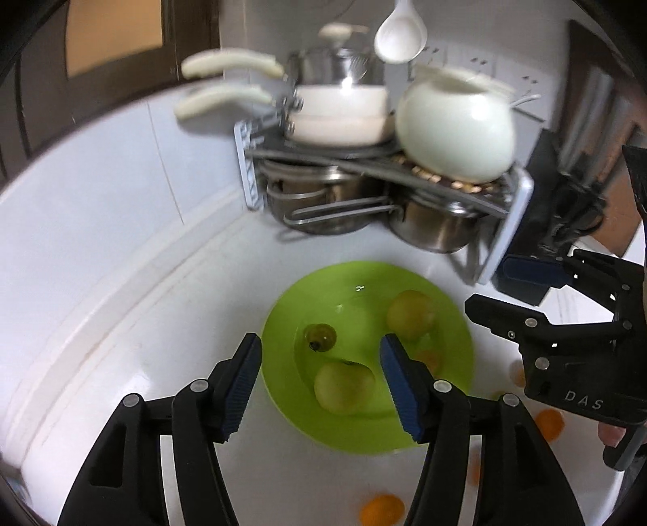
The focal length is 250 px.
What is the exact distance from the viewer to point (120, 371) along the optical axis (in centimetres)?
21.4

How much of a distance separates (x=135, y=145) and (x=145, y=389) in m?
0.292

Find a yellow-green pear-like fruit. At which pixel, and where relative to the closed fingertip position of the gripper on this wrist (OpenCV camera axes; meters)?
[411,314], offset (0.085, 0.003, 0.094)

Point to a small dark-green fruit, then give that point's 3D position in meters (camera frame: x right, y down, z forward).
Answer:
(320, 337), at (-0.001, 0.059, 0.230)

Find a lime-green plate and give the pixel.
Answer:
[390, 426]

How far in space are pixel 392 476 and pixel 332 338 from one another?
14.5 centimetres

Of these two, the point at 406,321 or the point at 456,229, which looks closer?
the point at 406,321

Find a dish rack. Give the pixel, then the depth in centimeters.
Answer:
(506,235), 22.3 centimeters

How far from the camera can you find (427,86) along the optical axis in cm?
18.7

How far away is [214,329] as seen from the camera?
0.871 feet

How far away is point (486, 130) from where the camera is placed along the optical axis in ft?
0.579

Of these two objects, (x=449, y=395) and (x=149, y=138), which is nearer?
(x=449, y=395)

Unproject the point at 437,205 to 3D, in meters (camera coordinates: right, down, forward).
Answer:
(0.151, -0.090, 0.292)

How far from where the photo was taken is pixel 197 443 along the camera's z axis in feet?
0.161

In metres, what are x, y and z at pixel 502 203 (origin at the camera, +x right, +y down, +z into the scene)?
(0.206, -0.081, 0.222)

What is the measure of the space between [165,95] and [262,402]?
383 mm

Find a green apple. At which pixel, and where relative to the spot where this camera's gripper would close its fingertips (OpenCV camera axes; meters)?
(343, 387), offset (0.017, 0.051, 0.045)

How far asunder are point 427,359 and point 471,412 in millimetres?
157

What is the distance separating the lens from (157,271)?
1.004 feet

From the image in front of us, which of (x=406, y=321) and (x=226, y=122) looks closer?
(x=406, y=321)

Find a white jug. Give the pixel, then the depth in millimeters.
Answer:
(455, 130), 190 millimeters

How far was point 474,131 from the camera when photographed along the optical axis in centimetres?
18.2

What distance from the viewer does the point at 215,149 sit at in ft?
1.086
